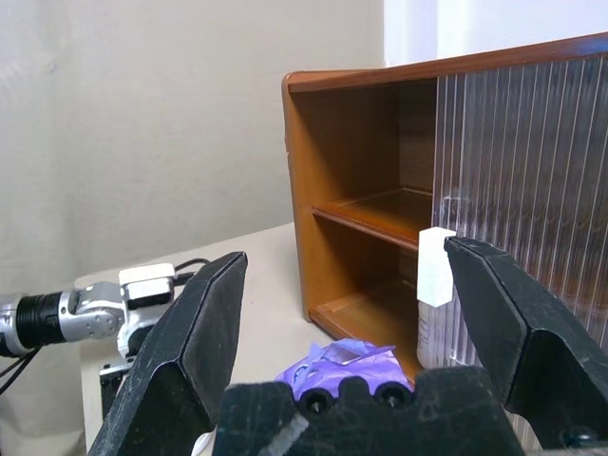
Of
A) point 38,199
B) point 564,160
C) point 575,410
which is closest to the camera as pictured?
point 575,410

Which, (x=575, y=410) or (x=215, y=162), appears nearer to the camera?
(x=575, y=410)

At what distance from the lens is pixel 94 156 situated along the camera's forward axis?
647mm

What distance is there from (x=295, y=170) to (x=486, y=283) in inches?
11.55

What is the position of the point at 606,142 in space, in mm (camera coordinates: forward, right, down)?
(166, 138, -38)

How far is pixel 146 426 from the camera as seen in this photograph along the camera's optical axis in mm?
61

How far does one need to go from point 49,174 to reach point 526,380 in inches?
28.81

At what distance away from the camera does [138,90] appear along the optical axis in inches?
25.64

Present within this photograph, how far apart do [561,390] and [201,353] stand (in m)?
0.07

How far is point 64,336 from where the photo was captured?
341 mm

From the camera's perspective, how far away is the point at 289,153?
0.36 m

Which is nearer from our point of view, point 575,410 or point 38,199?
point 575,410

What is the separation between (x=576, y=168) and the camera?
0.584 ft

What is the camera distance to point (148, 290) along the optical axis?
0.31m

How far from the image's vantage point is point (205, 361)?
7.5cm

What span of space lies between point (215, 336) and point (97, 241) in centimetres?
70.2

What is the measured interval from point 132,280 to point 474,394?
1.025ft

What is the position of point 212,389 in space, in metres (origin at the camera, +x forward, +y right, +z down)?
(0.076, -0.018, 0.033)

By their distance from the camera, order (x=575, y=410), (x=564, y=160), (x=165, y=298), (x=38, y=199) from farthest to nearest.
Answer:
(x=38, y=199) > (x=165, y=298) > (x=564, y=160) > (x=575, y=410)

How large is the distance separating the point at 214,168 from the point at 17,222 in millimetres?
348

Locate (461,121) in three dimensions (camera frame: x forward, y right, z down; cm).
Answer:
(22.1, 9.6, -6.4)

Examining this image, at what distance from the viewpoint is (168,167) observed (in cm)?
71.0
